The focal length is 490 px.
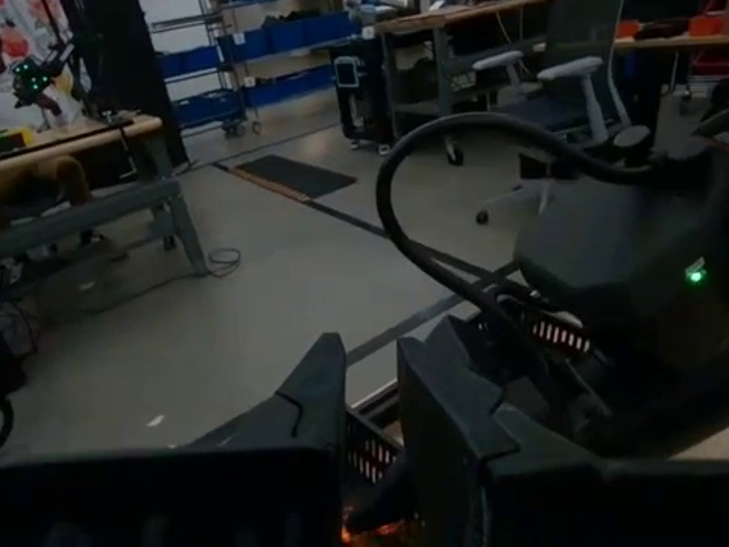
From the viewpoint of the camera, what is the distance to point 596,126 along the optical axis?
2178mm

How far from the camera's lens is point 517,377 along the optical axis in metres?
0.200

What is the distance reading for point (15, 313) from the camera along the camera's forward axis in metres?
2.383

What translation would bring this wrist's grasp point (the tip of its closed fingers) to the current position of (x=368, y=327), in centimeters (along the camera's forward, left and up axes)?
(187.8, -0.7, -19.7)

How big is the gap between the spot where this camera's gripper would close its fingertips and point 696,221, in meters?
0.118

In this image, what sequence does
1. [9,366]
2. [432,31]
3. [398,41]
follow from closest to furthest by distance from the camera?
[9,366] → [432,31] → [398,41]

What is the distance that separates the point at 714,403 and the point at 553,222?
9.7 cm

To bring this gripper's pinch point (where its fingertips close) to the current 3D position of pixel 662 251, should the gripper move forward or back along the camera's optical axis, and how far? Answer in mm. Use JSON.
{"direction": "forward", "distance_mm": 51}

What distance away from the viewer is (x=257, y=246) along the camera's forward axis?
9.369 feet

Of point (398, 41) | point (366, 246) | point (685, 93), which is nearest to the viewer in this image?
point (366, 246)

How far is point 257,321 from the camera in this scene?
214.3 centimetres

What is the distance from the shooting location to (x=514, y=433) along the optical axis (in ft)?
0.219

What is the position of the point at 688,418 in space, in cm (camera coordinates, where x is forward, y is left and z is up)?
(20.0, -13.1, -5.9)

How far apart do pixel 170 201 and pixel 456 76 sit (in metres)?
2.240

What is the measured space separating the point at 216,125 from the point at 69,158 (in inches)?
119.27

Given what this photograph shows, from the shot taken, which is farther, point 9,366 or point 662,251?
point 9,366

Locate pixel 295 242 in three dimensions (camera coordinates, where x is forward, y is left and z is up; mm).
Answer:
(2844, 402, 180)

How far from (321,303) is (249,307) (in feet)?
1.128

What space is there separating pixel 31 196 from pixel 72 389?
2.959 feet

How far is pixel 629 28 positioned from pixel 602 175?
303.3 cm

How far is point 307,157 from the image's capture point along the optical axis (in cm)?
443.1

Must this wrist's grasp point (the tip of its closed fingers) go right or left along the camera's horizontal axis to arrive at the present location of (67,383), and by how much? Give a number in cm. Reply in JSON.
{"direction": "left", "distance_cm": 120.4}

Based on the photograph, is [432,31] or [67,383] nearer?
[67,383]

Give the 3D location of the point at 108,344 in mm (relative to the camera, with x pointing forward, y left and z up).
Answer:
(2159, 1147, -316)

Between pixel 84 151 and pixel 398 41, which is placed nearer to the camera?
pixel 84 151

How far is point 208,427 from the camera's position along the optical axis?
1.606 meters

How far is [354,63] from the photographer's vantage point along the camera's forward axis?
400.4 cm
